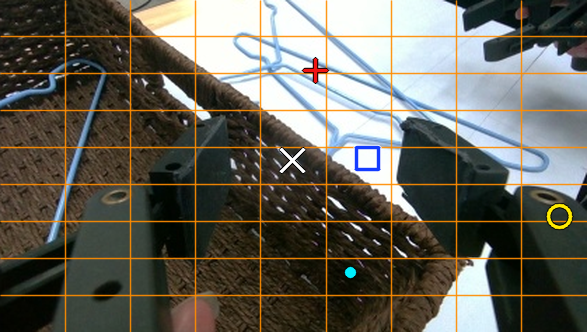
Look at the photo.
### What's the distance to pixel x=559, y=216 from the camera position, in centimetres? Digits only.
6.5

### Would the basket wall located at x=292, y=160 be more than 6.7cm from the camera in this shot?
yes

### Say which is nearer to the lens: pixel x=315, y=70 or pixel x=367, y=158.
pixel x=367, y=158

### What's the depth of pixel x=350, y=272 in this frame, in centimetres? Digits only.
17.0

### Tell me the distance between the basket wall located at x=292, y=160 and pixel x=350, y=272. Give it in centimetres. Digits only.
7.1

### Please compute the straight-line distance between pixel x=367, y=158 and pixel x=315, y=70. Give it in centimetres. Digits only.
14.7

